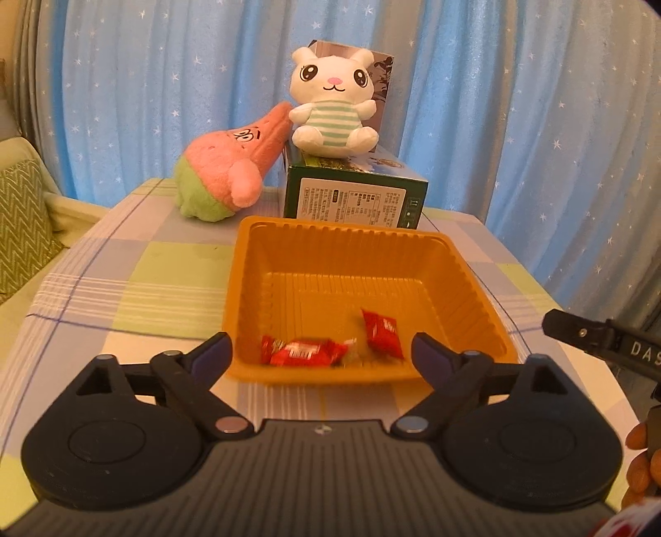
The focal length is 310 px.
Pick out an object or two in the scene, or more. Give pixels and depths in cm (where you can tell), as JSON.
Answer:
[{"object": "white bunny plush", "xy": [333, 103], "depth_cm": 38.9}, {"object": "green box", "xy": [355, 194], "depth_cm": 42.3}, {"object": "orange ribbed plastic tray", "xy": [467, 298], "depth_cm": 33.4}, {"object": "sofa cushion", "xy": [21, 231]}]

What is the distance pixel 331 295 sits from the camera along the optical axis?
1.239 feet

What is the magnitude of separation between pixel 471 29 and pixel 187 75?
73.2 centimetres

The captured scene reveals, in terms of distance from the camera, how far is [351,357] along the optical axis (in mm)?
298

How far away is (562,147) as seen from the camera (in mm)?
601

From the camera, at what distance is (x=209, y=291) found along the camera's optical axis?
35.5 cm

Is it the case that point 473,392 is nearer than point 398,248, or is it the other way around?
point 473,392

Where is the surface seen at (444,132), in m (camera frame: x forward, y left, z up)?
(0.715, -0.320, 0.337)

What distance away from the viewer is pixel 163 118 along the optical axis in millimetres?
743

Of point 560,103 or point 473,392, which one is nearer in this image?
point 473,392

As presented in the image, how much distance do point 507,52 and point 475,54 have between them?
96 mm

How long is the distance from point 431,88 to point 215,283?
0.67 meters

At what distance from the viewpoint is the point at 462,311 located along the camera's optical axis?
336mm

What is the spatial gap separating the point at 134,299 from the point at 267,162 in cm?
31.0

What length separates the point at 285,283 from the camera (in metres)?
0.38

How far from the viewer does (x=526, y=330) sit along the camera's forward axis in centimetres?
37.5

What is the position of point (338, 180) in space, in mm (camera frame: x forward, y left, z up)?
(409, -22, 110)

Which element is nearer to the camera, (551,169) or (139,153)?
(551,169)
